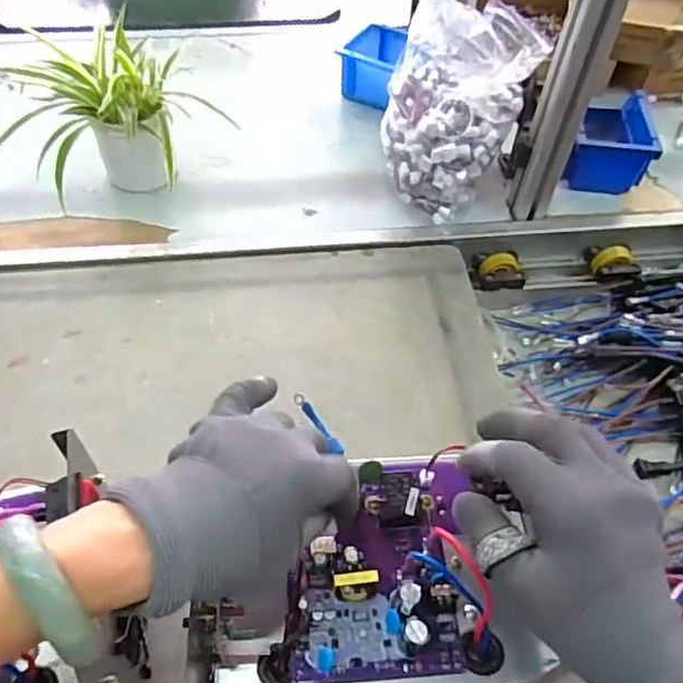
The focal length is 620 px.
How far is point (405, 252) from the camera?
0.74 meters

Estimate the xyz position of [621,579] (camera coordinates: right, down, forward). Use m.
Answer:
(0.126, 0.107, 0.276)

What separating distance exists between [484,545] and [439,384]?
1.085ft

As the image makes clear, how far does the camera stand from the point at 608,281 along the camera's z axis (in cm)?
78.4

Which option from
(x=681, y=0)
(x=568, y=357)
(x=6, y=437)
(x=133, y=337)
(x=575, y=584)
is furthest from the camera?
(x=681, y=0)

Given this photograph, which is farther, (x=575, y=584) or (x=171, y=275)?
(x=171, y=275)

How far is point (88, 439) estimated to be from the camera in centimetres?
56.4

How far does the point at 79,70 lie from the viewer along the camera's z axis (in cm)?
71.5

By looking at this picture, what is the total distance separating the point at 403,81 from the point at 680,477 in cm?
53.5

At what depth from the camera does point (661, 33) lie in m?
0.87

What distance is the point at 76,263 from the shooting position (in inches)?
28.61

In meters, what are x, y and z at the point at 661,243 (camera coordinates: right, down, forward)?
(0.416, -0.126, 0.824)

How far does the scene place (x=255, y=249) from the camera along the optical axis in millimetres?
750

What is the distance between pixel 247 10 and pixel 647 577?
112.7 cm

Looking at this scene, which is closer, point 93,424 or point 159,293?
point 93,424

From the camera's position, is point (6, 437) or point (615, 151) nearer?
point (6, 437)

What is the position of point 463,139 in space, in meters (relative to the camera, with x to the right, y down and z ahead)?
(0.138, -0.228, 0.718)

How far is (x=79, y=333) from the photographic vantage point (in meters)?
0.66

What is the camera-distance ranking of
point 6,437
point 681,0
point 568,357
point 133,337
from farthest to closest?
1. point 681,0
2. point 568,357
3. point 133,337
4. point 6,437

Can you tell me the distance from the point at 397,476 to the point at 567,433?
0.12 metres

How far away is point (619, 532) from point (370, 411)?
34.5 centimetres

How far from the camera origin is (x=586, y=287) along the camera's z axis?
30.90 inches

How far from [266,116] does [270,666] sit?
0.77m
